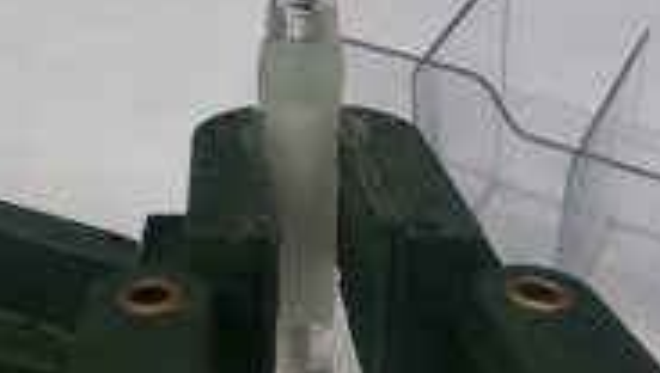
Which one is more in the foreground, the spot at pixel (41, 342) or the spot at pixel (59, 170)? the spot at pixel (41, 342)
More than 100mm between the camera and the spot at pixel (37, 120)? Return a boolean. true
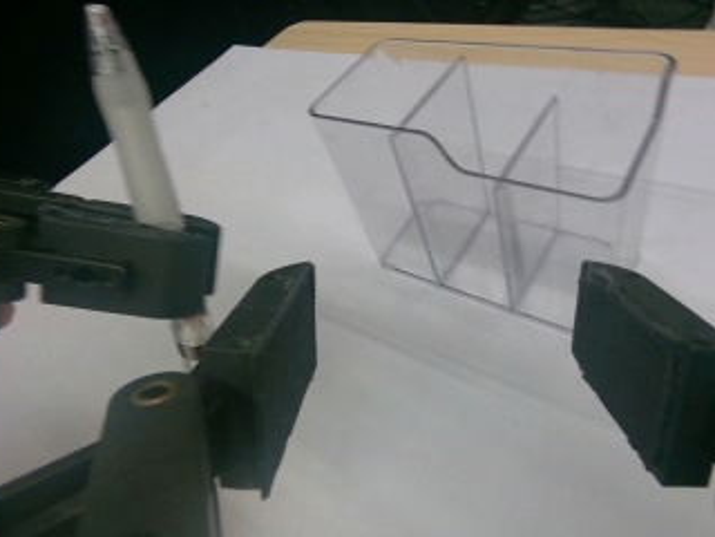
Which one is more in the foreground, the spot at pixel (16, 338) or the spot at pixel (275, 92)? the spot at pixel (16, 338)
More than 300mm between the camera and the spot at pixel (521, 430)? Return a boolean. false
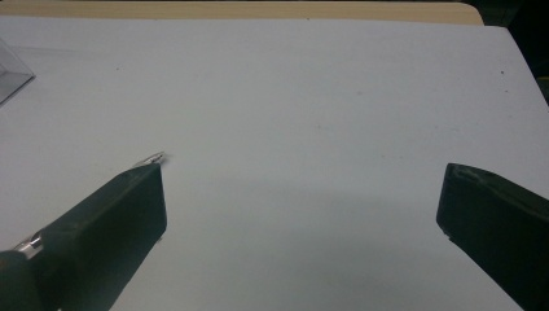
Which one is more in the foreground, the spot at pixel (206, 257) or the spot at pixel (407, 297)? the spot at pixel (407, 297)
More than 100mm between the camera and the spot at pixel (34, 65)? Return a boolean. true
